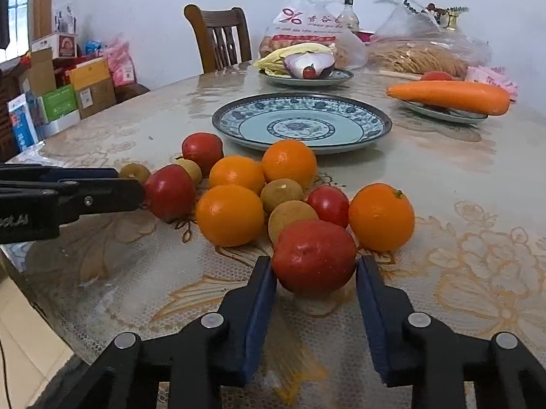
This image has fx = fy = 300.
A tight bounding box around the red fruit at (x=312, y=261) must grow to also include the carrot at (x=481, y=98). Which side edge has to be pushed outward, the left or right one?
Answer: Right.
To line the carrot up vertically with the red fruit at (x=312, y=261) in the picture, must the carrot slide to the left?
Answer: Yes.
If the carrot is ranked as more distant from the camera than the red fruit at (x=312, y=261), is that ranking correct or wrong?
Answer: Correct.
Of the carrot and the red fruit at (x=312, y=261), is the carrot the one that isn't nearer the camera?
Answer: Yes.
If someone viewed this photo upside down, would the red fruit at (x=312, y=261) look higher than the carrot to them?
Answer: Yes.
